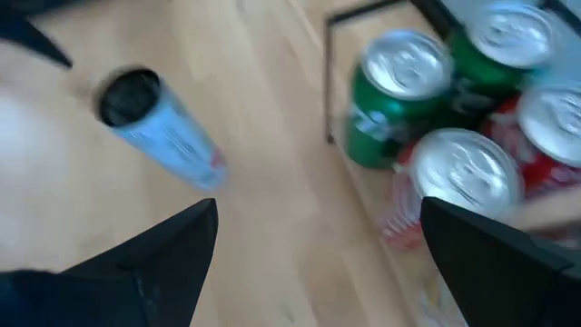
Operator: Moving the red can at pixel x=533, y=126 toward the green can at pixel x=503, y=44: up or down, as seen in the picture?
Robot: Up.
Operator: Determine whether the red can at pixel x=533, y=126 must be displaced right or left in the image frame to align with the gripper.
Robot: Left.
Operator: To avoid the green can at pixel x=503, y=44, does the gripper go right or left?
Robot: Left.
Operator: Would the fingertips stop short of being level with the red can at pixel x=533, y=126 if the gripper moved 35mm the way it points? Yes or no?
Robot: Yes.
